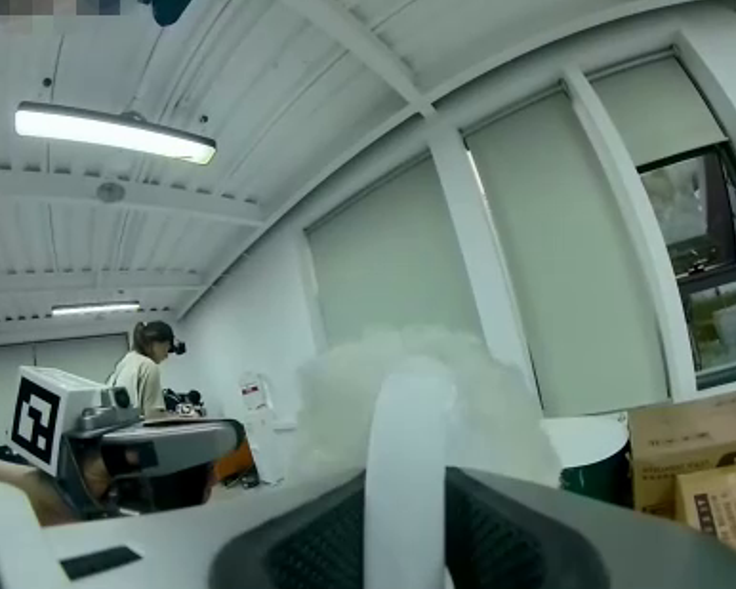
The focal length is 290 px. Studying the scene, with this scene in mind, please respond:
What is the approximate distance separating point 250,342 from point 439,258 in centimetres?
242.0

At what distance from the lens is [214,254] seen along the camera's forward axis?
3.521 meters

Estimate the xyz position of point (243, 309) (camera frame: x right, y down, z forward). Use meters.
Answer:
(-1.497, 0.167, 3.407)

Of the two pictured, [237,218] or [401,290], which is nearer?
[401,290]

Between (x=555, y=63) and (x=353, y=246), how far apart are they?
6.511 ft

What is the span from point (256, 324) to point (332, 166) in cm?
190.5

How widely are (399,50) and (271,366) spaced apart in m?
2.963

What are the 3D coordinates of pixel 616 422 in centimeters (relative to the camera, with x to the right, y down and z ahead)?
(118.0, 60.9, 99.0)

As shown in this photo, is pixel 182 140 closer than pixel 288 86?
Yes

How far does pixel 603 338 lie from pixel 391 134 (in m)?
2.018

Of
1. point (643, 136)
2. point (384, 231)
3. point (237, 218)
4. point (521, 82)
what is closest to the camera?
point (643, 136)

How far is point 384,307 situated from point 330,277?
0.656 metres

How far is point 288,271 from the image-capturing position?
281.7cm

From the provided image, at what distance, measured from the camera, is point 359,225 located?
2.437 m

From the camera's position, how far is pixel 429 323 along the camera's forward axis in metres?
1.980

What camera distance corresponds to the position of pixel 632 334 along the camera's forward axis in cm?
117.0

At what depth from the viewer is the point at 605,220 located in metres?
1.287

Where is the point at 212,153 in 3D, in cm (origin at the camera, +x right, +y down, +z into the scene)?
(-96.2, -85.8, 163.3)

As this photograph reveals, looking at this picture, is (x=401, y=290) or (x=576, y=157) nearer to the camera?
(x=576, y=157)

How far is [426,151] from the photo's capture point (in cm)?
203.8

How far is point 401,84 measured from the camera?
1.569m

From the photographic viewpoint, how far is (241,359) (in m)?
3.453

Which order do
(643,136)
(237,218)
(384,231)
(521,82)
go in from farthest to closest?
(237,218)
(384,231)
(521,82)
(643,136)
